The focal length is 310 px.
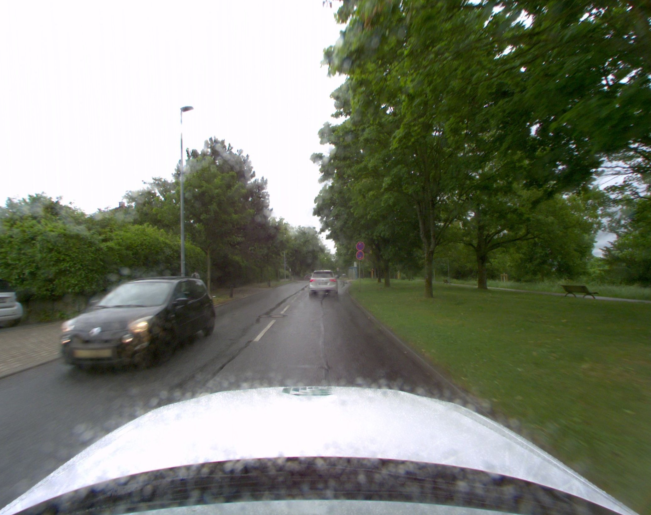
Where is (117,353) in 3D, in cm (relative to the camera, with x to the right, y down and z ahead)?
(-367, 166, 505)

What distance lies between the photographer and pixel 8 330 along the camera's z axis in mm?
7331

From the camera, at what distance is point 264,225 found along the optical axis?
2418 cm

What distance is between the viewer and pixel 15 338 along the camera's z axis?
6.60 meters

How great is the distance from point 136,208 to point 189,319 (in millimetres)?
26113

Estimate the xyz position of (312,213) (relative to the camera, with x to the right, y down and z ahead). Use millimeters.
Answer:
(-1233, -3515, 25321)

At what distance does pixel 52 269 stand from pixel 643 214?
2309 centimetres

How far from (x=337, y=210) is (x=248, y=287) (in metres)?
12.6

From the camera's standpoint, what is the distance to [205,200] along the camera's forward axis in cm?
1522

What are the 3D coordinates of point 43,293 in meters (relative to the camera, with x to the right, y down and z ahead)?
(-9.71, 1.20, 9.72)

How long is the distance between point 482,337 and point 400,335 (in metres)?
1.55

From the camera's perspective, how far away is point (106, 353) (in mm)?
5049

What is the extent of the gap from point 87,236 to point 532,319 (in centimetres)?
1359

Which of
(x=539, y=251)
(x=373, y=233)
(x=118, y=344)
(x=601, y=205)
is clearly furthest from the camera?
(x=539, y=251)

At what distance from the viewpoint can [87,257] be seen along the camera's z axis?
10.0 m

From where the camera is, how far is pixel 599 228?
601 inches

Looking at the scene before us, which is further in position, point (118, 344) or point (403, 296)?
point (403, 296)

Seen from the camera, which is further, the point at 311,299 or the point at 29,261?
the point at 311,299

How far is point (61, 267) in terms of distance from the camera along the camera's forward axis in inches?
380

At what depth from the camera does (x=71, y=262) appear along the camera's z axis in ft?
32.0

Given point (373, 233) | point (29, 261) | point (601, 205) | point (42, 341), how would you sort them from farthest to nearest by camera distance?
point (373, 233) > point (601, 205) > point (29, 261) > point (42, 341)

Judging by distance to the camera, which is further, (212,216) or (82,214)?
(212,216)

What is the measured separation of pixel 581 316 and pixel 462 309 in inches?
107
